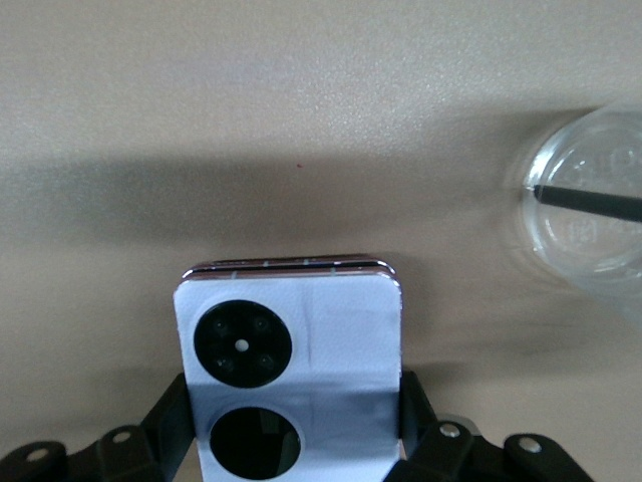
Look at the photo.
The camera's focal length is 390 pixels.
(1) Need the closer of point (545, 405) and point (542, 113) to the camera.
A) point (545, 405)
B) point (542, 113)
Solution: B) point (542, 113)
(2) what depth is point (278, 275) at
A) 12.2cm
B) 3.4cm
C) 5.2cm
D) 8.0cm
Solution: A) 12.2cm
(3) Length of the straight line joining point (278, 275) and point (542, 113)?
A) 21.9cm
B) 4.8cm
C) 10.3cm
D) 46.7cm
Solution: C) 10.3cm
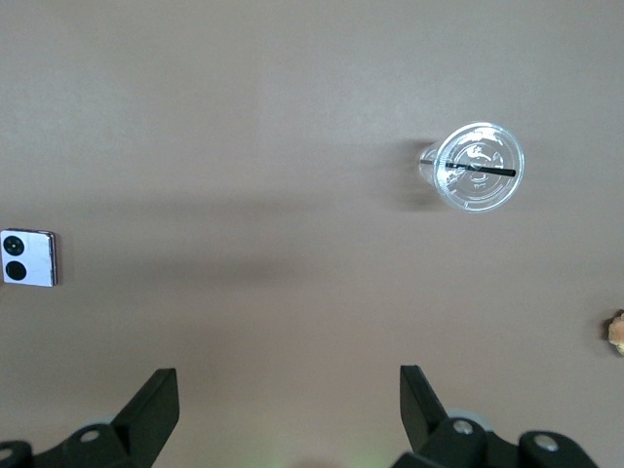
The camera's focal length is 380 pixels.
(4) what depth is point (413, 202) at
A) 35.0cm
B) 55.7cm
C) 88.7cm
D) 141.3cm
Solution: B) 55.7cm
(5) Length of the straight line joining point (74, 408) and point (179, 40)?
A) 62.8cm
B) 108.2cm
Solution: A) 62.8cm
